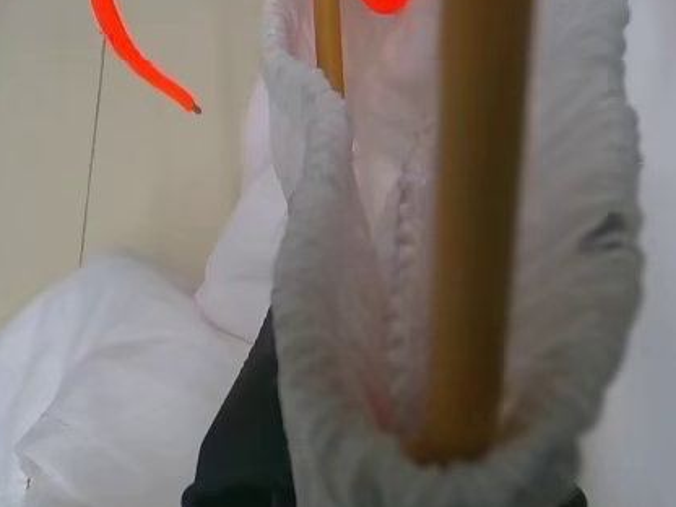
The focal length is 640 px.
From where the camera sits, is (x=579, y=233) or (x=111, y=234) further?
(x=111, y=234)

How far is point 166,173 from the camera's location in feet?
0.829

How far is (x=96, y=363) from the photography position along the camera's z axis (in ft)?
0.670

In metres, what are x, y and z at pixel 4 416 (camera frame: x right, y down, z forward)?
(-0.121, 0.059, 0.225)

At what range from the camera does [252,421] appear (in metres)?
0.069

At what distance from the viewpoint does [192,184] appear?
0.245 meters

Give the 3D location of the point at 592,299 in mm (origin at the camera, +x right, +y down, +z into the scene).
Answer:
(29, 5, 76)

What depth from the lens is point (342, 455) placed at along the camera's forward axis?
0.063m

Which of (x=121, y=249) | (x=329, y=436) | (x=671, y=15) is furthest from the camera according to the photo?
(x=121, y=249)

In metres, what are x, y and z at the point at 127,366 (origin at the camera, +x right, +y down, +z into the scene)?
(-0.067, 0.036, 0.201)

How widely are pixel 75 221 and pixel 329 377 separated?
235 mm

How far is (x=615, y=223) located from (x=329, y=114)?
0.037m

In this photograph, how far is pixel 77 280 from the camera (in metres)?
0.246

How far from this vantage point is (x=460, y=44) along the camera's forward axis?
7.0cm

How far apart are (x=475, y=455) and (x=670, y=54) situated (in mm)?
156

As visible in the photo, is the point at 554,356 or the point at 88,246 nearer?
the point at 554,356

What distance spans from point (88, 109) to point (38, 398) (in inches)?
5.52

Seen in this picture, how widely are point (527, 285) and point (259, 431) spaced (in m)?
0.036

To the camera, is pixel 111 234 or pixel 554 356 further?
pixel 111 234

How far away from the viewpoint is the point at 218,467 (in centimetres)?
6.5

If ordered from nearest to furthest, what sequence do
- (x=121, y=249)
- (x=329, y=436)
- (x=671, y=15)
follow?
(x=329, y=436) → (x=671, y=15) → (x=121, y=249)

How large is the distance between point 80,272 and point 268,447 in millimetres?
208

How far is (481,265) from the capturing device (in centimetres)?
7.5
